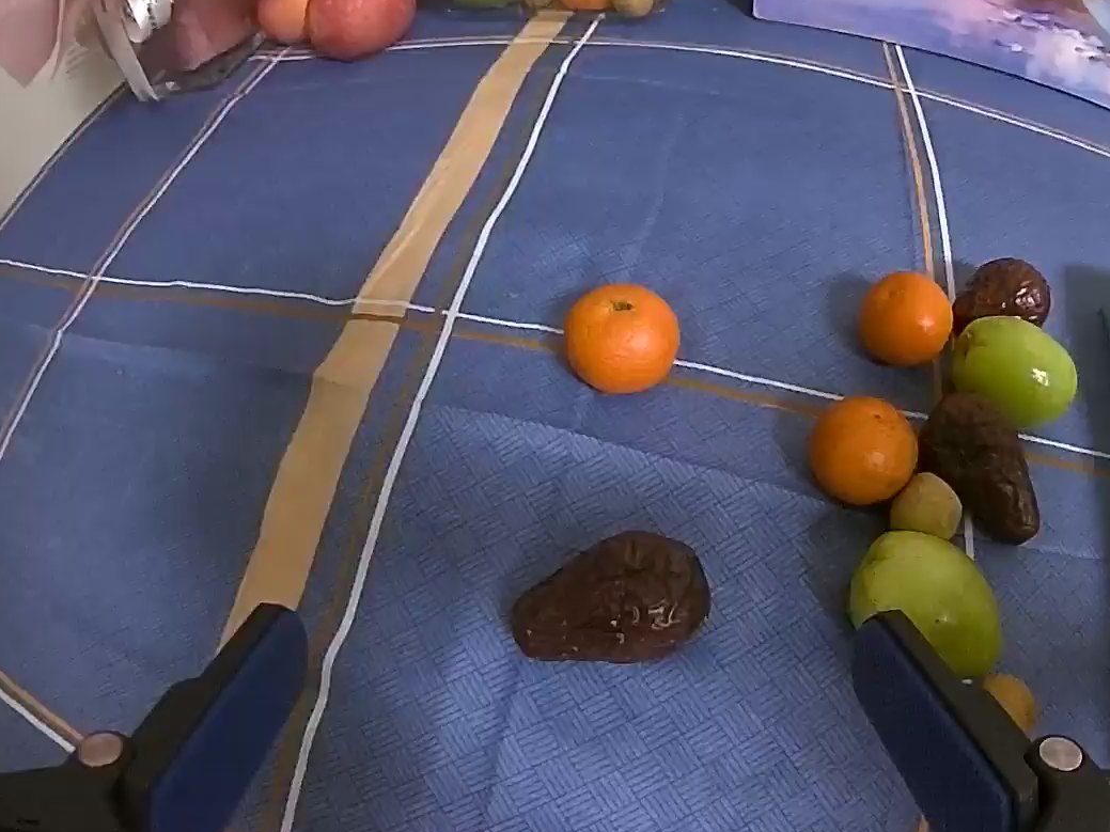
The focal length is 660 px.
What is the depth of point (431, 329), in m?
0.248
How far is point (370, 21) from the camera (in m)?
0.350
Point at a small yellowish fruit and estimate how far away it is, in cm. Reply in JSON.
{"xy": [924, 505], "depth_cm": 17.6}
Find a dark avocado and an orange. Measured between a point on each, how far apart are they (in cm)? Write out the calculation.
Dark avocado: pixel (612, 598), depth ≈ 16.6 cm
Orange: pixel (623, 340), depth ≈ 20.7 cm
Offset across the image ≈ 7.2 cm
Depth offset = 20.7 − 16.6 = 4.1 cm
Straight-line distance = √(offset across the image² + depth offset²) = √(7.2² + 4.1²) = 8.3 cm
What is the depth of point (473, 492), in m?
0.213
